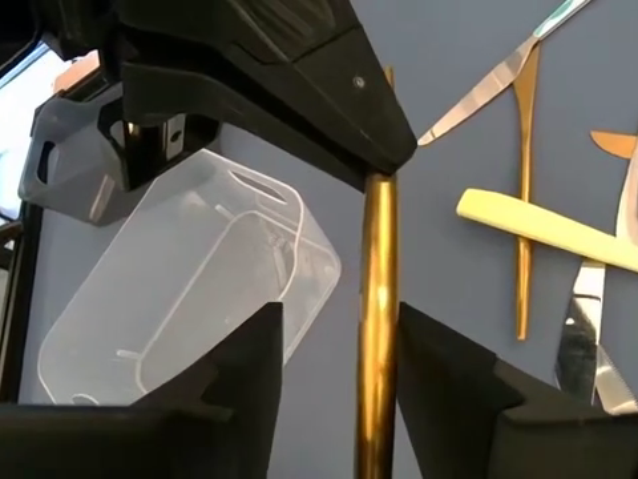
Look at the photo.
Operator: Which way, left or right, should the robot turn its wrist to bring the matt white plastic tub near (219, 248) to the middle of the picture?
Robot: left
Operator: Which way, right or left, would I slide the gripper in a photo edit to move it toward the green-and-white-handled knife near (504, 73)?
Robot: right
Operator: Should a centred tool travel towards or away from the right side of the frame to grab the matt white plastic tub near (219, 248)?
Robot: away from
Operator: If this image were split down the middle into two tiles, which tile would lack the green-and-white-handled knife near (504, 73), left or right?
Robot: left
